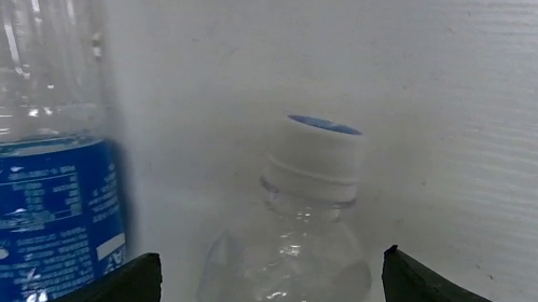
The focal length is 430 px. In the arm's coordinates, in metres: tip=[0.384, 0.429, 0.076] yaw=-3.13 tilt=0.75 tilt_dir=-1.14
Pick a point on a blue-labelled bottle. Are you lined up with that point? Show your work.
Blue-labelled bottle: at (29, 184)
Where the gripper would land if lowered straight down: (301, 236)
Error right in the image ≈ -0.089 m
Error up in the image ≈ 0.025 m
Image right, in the arm's axes = (cos(yaw), sin(yaw)) = (cos(-3.13), sin(-3.13)) = (-1.000, -0.012)
Image up, in the arm's axes = (-sin(yaw), cos(yaw)) = (0.012, -1.000)
Move = error right × image right + error up × image up = -0.089 × (-1.000, -0.012) + 0.025 × (0.012, -1.000) = (0.089, -0.024) m
Goal = tip + move = (0.384, 0.429) + (0.089, -0.024) = (0.473, 0.405) m
Distance to move = √(0.089² + (-0.024)²) = 0.092 m
Lined up (within 0.02 m)? 0.092 ≥ 0.02, so no
